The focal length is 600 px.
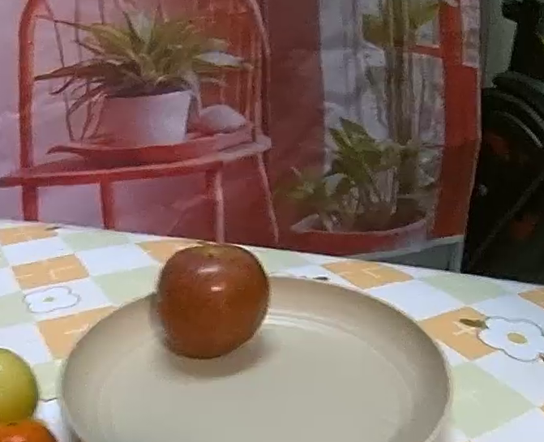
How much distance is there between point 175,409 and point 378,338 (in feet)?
0.407

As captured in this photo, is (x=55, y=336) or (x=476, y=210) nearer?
(x=55, y=336)

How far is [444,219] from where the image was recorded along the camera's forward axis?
1291mm

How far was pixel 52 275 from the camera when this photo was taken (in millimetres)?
444

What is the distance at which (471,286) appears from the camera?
17.54 inches

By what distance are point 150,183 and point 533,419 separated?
77.9cm

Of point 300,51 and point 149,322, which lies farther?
point 300,51

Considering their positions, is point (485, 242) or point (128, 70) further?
point (485, 242)

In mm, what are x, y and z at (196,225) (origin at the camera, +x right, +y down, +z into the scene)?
(-128, 7, 1031)

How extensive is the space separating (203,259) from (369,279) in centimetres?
16.6

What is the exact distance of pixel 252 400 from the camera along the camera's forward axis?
0.295 m

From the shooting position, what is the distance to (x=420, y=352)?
0.314 m

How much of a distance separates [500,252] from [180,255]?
1.167m

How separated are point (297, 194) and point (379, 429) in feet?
2.784

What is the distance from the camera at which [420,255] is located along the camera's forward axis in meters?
1.292

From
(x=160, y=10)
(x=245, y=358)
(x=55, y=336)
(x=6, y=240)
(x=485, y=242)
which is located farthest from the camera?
(x=485, y=242)

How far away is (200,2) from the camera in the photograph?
36.44 inches

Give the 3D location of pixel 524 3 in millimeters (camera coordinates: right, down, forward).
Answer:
(567, -479, 1171)

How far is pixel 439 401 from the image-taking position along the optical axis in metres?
0.268

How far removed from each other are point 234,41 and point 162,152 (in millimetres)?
221

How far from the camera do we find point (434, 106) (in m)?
1.189

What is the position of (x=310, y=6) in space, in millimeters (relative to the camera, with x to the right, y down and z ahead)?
(84, -374, 1015)

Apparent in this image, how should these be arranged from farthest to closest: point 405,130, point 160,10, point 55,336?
point 405,130
point 160,10
point 55,336
